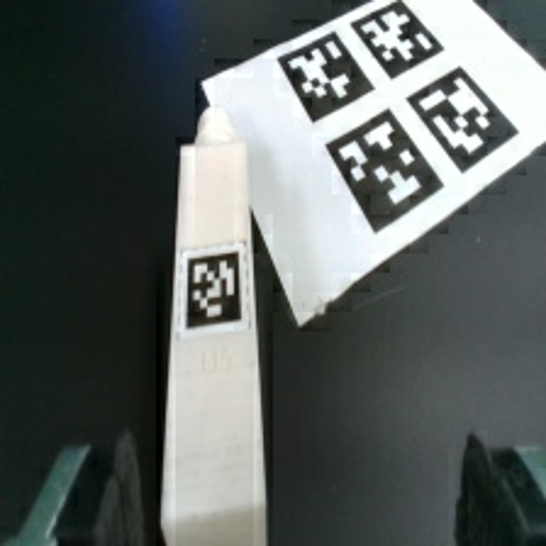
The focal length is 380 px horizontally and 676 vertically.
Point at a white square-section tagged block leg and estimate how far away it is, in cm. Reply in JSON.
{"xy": [213, 281], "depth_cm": 14.6}
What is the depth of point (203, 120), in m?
0.196
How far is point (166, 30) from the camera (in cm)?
28.2
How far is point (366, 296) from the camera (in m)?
0.183
